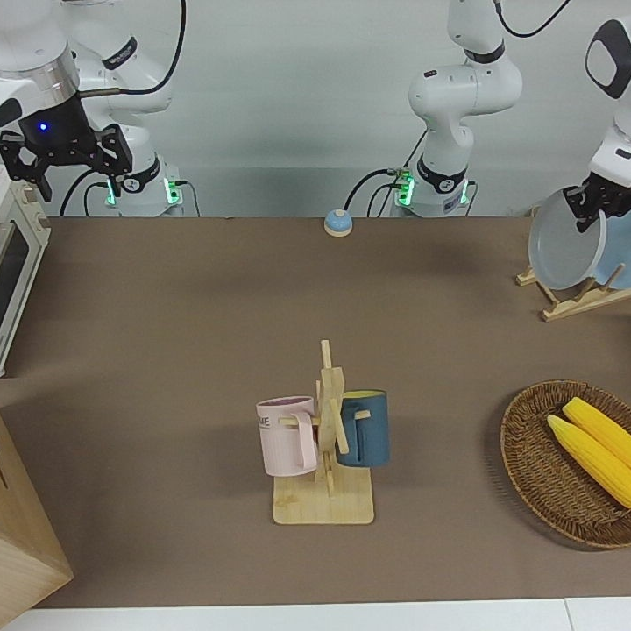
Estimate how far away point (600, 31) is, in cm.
74.9
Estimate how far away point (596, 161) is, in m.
0.764
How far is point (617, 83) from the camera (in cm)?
73.2
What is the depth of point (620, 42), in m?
0.719
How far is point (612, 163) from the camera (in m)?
0.756
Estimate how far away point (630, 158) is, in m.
0.751
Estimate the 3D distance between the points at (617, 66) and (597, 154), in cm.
11.5
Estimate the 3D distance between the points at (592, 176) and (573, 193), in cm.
3.8
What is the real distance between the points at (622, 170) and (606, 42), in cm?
17.4
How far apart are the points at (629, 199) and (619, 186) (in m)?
0.090
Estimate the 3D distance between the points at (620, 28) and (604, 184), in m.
0.217
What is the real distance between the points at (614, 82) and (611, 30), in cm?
7.1
